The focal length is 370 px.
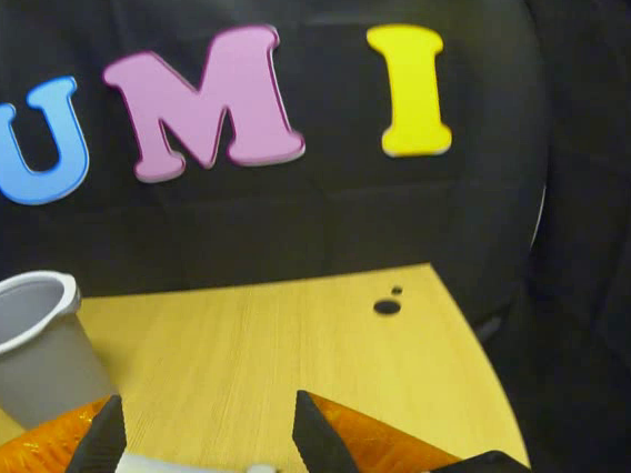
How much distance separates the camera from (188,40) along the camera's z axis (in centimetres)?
39.7

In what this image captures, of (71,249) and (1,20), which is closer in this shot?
(1,20)

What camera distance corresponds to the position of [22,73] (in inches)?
14.34

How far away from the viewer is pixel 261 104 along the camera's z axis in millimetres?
463

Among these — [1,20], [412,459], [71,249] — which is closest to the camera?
[412,459]

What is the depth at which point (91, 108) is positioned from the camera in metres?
0.425

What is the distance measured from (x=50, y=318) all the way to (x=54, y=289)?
0.104m

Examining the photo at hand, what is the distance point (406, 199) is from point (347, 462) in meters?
0.519

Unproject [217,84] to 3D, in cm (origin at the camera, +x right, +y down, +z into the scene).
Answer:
(-11.9, -23.8, 43.7)

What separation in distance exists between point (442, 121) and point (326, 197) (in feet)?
0.767

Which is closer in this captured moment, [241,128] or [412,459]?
[412,459]

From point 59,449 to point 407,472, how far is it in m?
0.102

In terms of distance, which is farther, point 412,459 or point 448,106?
point 448,106

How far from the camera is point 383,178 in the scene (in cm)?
54.3

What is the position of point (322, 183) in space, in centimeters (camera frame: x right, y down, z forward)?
(1.3, -8.9, 53.7)

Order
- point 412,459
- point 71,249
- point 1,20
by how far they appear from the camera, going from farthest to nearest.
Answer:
point 71,249, point 1,20, point 412,459

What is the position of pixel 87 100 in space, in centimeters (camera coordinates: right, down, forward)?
(-31.8, -24.2, 41.7)

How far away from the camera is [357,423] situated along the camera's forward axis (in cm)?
10.6

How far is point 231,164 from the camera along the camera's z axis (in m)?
0.505

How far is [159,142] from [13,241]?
40.3 centimetres

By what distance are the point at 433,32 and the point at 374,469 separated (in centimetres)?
56.6

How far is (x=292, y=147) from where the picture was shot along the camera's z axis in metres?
0.501

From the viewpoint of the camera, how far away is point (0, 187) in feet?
1.501
